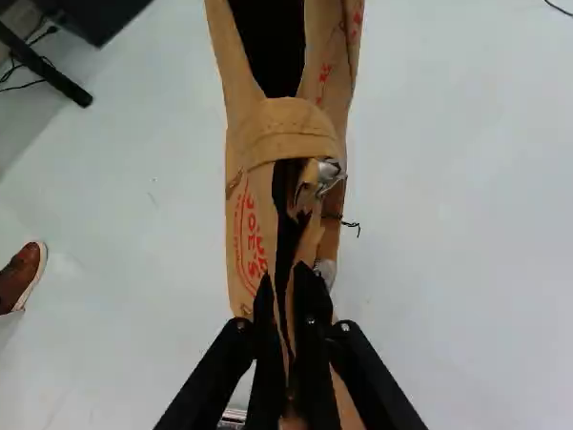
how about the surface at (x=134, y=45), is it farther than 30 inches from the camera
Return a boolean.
True

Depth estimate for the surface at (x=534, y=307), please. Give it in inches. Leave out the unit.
31.1

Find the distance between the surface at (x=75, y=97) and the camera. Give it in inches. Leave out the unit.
40.1

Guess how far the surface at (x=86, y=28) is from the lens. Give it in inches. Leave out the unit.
40.7

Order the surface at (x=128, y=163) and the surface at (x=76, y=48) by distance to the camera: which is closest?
surface at (x=128, y=163)

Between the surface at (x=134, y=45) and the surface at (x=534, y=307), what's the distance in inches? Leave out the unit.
80.5

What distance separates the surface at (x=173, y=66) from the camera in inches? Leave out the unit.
43.2

